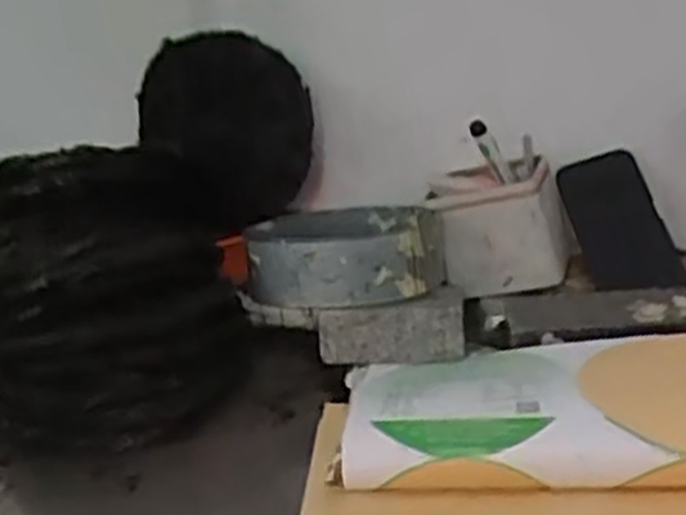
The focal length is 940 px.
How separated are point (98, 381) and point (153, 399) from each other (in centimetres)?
4.6

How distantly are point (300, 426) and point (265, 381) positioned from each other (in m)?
0.052

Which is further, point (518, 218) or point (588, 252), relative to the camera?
point (588, 252)

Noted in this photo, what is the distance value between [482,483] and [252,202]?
1.405 feet

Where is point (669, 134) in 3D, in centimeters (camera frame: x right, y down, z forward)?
(32.4, -12.2, 93.4)

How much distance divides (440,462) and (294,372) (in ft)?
0.759

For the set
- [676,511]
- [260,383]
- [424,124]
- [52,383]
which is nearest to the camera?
[676,511]

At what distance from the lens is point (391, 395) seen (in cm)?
69.1

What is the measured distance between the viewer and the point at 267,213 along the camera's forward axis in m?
0.976

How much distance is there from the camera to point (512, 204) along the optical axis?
33.44 inches

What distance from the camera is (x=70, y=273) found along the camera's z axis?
0.767m

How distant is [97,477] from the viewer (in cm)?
72.0

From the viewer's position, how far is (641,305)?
0.792 m

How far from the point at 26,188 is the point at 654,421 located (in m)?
0.542

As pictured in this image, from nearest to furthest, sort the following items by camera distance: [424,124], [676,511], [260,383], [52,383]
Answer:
[676,511] < [52,383] < [260,383] < [424,124]

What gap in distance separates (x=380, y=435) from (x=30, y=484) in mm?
279

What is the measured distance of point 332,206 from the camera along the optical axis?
38.79 inches

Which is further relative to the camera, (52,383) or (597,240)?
(597,240)

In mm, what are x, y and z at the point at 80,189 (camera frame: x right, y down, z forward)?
(-229, -59, 824)

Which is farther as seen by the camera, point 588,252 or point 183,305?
point 588,252

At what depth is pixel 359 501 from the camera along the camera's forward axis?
24.98 inches

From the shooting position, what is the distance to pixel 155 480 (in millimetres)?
703

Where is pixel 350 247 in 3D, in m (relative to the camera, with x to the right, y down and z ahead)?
(0.006, -0.008, 0.771)
